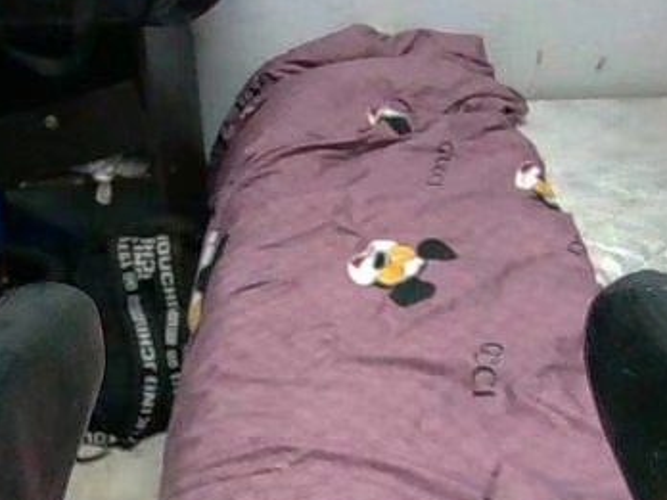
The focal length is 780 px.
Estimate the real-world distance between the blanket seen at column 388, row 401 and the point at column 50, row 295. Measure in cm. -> It comes to 59.7 centimetres.
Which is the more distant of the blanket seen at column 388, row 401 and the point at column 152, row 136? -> The point at column 152, row 136 lies farther out.
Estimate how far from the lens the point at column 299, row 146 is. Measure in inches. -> It's about 44.1 inches away.
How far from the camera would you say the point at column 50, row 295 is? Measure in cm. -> I'd estimate 9.2 centimetres.
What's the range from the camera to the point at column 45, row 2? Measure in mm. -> The depth is 993 millimetres.
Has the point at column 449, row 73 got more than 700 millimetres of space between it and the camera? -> Yes
